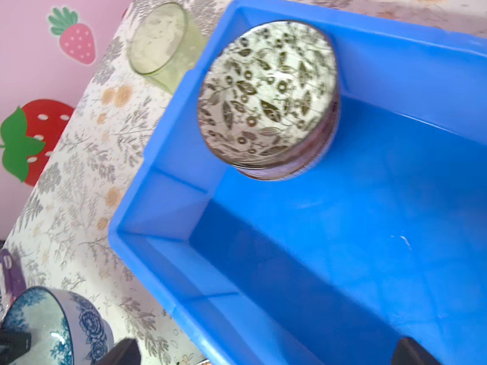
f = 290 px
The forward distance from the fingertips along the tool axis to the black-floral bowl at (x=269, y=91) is 0.23 m.
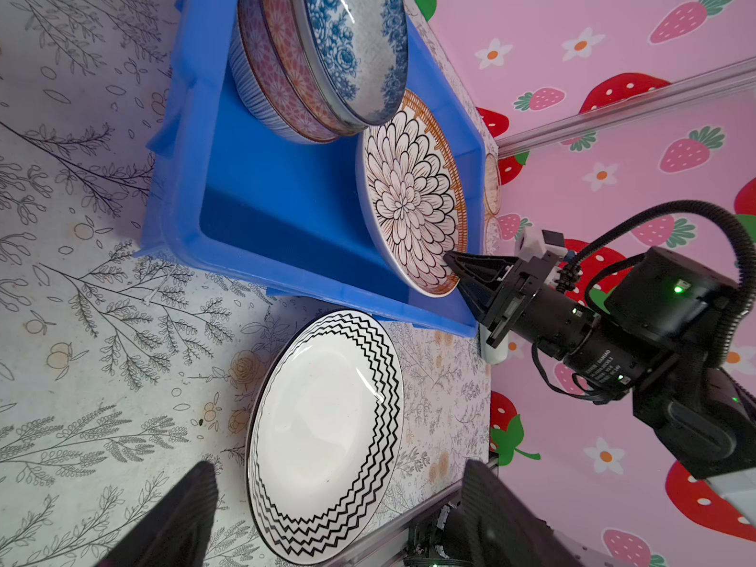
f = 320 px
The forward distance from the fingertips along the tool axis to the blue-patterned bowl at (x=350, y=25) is 0.25 m.
